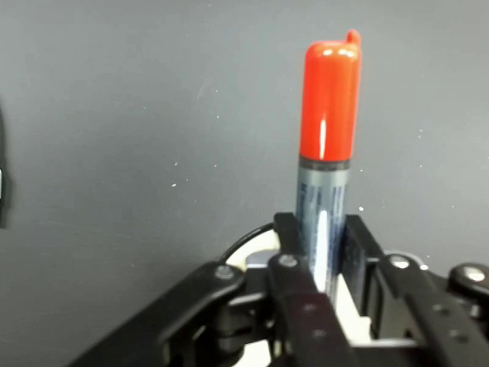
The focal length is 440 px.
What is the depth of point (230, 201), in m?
0.272
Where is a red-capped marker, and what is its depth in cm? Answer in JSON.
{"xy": [333, 56], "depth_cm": 13.5}
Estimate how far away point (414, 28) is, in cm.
32.9
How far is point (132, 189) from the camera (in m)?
0.261
